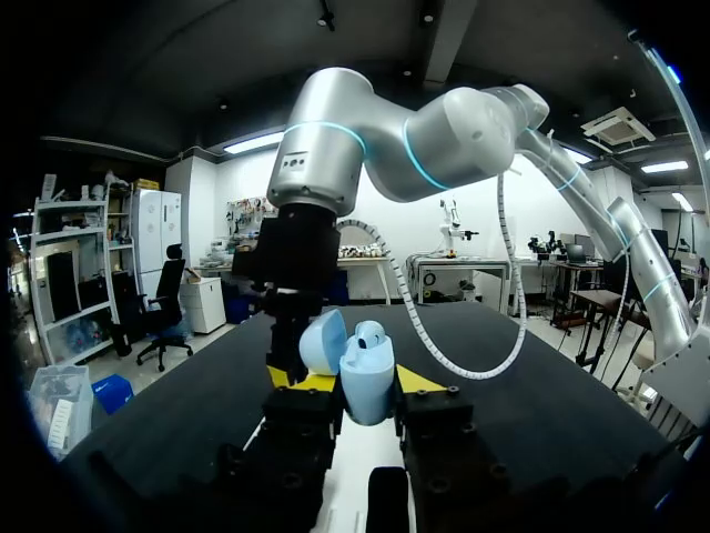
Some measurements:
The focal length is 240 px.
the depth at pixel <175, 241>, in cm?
That's 247.4 cm.
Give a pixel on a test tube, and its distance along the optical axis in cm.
I don't see any test tube in this image.
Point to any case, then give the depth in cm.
<368, 384>, 9.2 cm
